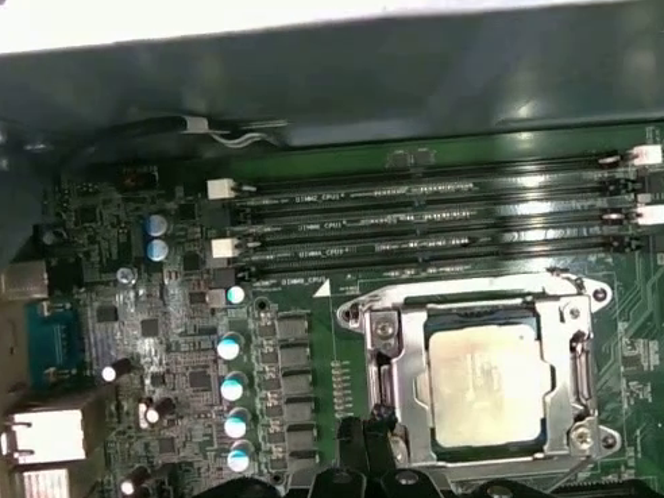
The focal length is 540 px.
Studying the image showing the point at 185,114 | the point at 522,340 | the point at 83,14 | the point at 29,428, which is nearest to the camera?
the point at 83,14

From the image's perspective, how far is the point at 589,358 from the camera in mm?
198

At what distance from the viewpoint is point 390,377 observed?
199 mm

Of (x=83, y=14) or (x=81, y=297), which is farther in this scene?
(x=81, y=297)

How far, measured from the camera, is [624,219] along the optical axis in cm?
19.4

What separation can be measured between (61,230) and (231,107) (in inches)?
3.97

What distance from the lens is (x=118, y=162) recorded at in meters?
0.197

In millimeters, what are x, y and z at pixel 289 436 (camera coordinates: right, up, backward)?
(-16, -69, -199)

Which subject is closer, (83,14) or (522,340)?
(83,14)

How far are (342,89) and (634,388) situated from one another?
165mm

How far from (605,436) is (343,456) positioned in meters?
0.128

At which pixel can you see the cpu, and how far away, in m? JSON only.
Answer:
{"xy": [483, 379], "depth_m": 0.197}

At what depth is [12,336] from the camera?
182mm

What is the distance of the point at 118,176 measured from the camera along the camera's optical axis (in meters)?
0.200

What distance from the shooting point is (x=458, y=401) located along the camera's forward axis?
197mm

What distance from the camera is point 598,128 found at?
19.8cm

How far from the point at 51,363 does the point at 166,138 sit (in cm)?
9.7

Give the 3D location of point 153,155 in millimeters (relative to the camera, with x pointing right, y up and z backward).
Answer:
(-64, 34, -191)
